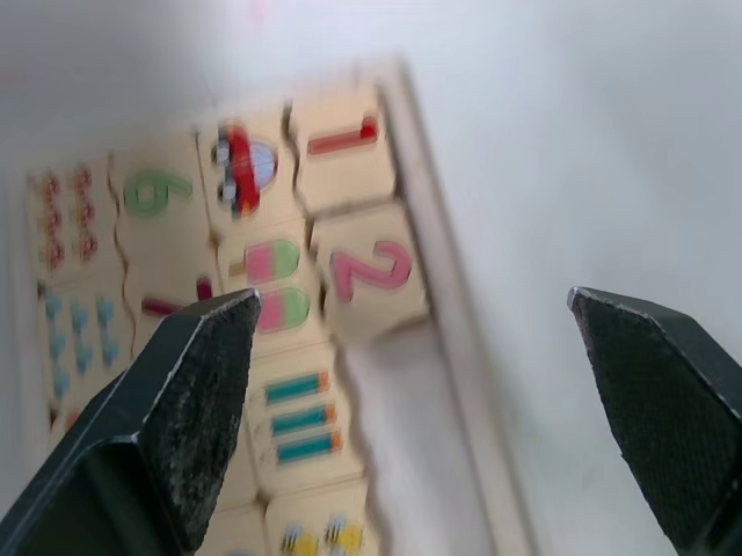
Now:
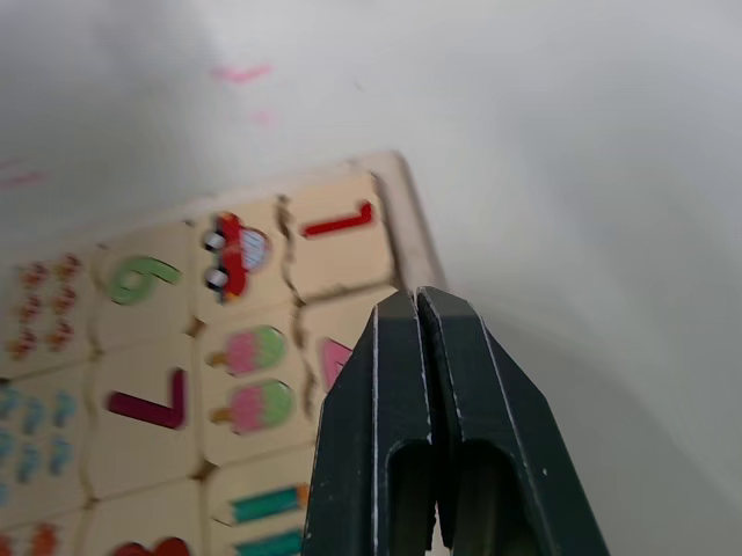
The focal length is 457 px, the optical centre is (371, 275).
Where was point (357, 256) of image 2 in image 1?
[363, 173]
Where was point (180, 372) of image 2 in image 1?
[205, 280]
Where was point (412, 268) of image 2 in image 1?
[413, 183]
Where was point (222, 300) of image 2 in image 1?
[236, 214]
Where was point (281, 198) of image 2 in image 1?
[286, 110]
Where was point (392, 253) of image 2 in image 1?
[394, 168]
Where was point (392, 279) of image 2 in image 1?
[393, 195]
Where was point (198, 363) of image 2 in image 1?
[220, 272]
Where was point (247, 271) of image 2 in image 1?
[258, 185]
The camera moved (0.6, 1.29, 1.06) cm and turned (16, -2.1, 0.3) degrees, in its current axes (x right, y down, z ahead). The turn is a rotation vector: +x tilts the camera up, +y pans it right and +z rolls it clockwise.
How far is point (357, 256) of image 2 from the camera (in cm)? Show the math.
Same point in image 1: (363, 173)
Lens distortion: small
Without the rotation = (363, 173) rotated by (-16, 2.1, -0.3) degrees = (380, 302)
Shift in y = 302 − 256 = 46 px
Pixels from centre = 302 − 275 = 27 px
Depth = (focal length × move down − pixels from centre × move ahead) / shift = (457 × 1.29 − 27 × 1.06) / 46 = (589.53 − 28.62) / 46 = 560.91 / 46 = 12.2 cm
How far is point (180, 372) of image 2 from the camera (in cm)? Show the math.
Same point in image 1: (205, 280)
Lens distortion: small
Without the rotation = (205, 280) rotated by (-16, 2.1, -0.3) degrees = (217, 411)
Shift in y = 411 − 372 = 39 px
Pixels from centre = 411 − 275 = 136 px
Depth = (focal length × move down − pixels from centre × move ahead) / shift = (457 × 1.29 − 136 × 1.06) / 39 = (589.53 − 144.16) / 39 = 445.37 / 39 = 11.4 cm
